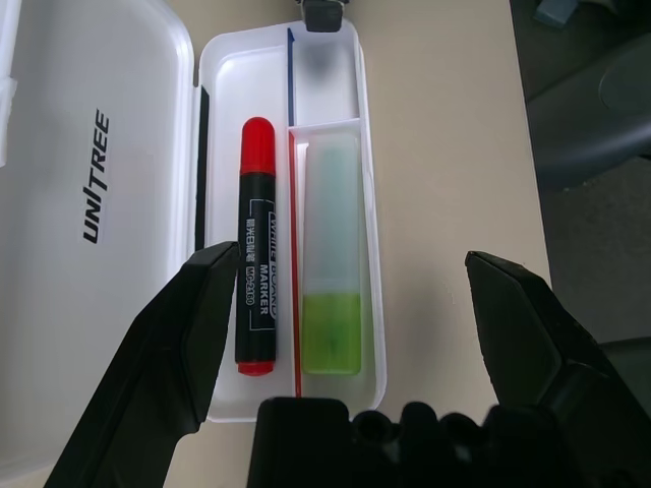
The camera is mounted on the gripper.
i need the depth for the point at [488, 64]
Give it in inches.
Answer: ~7.8 inches
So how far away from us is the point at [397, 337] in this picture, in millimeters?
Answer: ~178 millimeters
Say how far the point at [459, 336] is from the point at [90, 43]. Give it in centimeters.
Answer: ~19.3 centimeters
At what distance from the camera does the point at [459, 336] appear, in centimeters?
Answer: ~17.4 centimeters
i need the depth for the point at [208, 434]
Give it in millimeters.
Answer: ~181 millimeters
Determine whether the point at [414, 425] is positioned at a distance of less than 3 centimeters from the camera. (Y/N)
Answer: N
